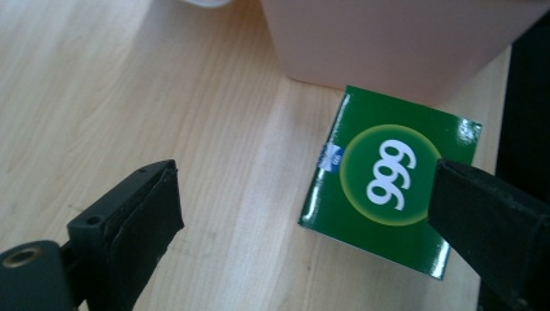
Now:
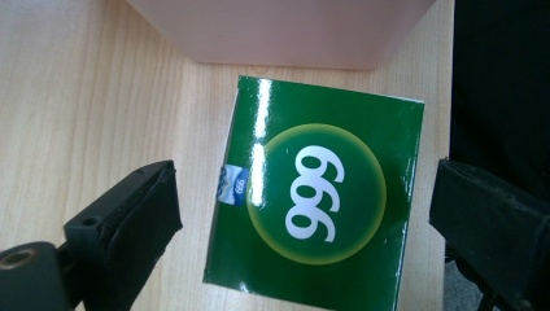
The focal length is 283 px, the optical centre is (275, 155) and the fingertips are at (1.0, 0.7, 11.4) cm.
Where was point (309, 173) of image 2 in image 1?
[389, 158]
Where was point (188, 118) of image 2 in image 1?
[277, 120]
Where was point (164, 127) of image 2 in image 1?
[256, 123]
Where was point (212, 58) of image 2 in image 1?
[305, 77]
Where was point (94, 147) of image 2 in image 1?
[198, 129]
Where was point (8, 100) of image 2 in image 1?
[142, 85]
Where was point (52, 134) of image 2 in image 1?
[169, 114]
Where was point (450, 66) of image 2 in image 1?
[501, 114]
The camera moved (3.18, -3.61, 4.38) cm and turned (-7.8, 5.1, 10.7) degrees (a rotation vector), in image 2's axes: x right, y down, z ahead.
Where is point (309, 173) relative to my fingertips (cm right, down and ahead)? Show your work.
In image 1: (389, 158)
Lens distortion: small
Without the rotation = (389, 158) rotated by (7.8, -5.1, -10.7) degrees = (357, 101)
Disparity in y = 101 − 173 = -72 px
Pixels from centre = 101 − 155 = -54 px
Depth = (focal length × move down − pixels from centre × move ahead) ÷ disparity = (283 × (-3.61) − (-54) × 4.38) ÷ (-72) = (-1021.63 − (-236.52)) ÷ (-72) = -785.11 ÷ (-72) = 10.9 cm
Right of the camera = (x − centre x) × depth ÷ focal length = (309 − 275) × 10.9 ÷ 283 = 1.3 cm
Down from the camera = (y − centre y) × depth ÷ focal length = (173 − 155) × 10.9 ÷ 283 = 0.7 cm
Offset = (right, down, depth) − fingertips = (1.3, 0.7, 10.9) − (1.0, 0.7, 11.4) = (0.3, 0.0, -0.5) cm
Between the fingers? yes
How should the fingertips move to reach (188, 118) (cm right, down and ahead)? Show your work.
In image 1: (277, 120)
Lens distortion: small
Without the rotation = (277, 120) rotated by (7.8, -5.1, -10.7) degrees = (241, 83)
Disparity in x = 241 − 188 = 53 px
Pixels from centre = 241 − 275 = -34 px
Depth = (focal length × move right − pixels from centre × move ahead) ÷ disparity = (283 × 3.18 − (-34) × 4.38) ÷ 53 = (899.94 − (-148.92)) ÷ 53 = 1048.86 ÷ 53 = 19.8 cm
Right of the camera = (x − centre x) × depth ÷ focal length = (188 − 275) × 19.8 ÷ 283 = -6.1 cm
Down from the camera = (y − centre y) × depth ÷ focal length = (118 − 155) × 19.8 ÷ 283 = -2.6 cm
Offset = (right, down, depth) − fingertips = (-6.1, -2.6, 19.8) − (1.0, 0.7, 11.4) = (-7.1, -3.3, 8.4) cm
Between the fingers? no
